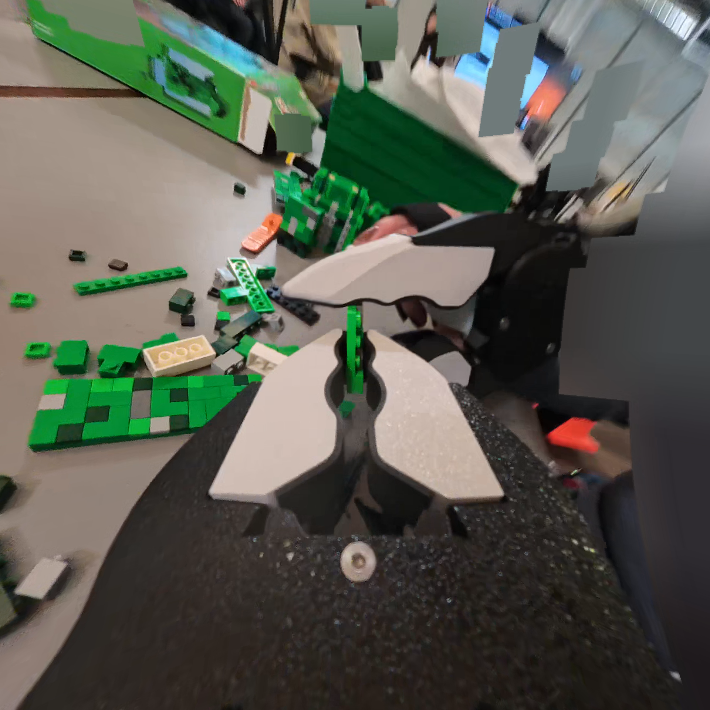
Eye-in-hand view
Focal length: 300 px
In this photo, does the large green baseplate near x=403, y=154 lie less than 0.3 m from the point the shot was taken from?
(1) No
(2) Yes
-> 1
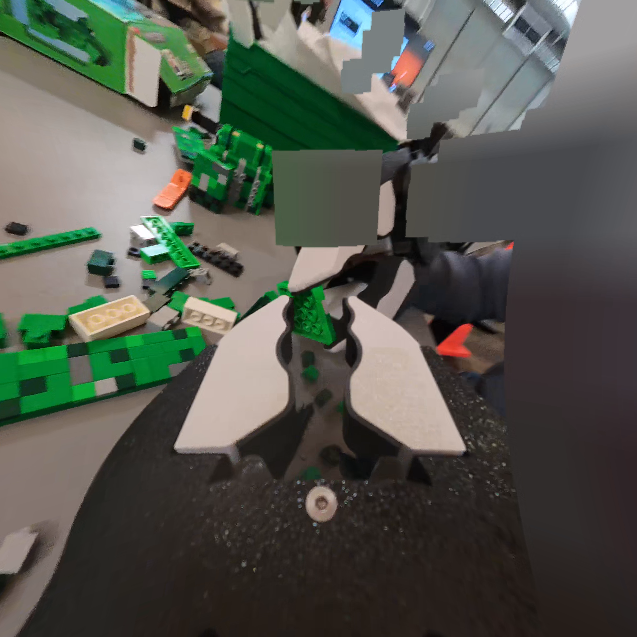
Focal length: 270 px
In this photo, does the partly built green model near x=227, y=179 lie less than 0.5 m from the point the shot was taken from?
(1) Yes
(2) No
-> 1
